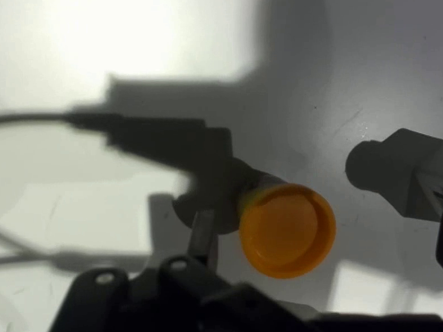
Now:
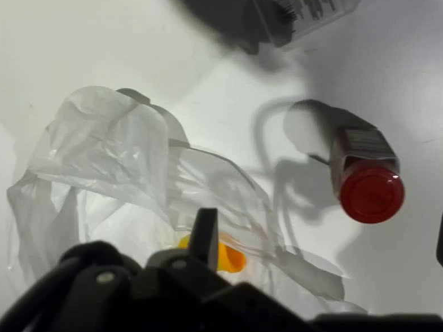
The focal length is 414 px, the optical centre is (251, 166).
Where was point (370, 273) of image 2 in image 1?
out of view
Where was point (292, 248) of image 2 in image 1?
out of view
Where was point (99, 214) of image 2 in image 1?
out of view
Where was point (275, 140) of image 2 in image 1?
out of view
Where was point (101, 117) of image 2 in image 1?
out of view
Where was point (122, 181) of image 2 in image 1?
out of view
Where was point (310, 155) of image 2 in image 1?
out of view
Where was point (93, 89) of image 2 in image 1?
out of view
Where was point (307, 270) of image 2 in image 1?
out of view
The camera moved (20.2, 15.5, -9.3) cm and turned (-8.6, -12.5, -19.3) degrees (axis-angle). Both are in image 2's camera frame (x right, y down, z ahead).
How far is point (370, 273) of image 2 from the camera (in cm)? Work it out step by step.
Same point in image 1: out of view, so can't triangulate
Depth: about 43.9 cm
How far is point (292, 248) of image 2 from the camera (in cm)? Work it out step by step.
Same point in image 1: out of view, so can't triangulate
Depth: about 43.4 cm
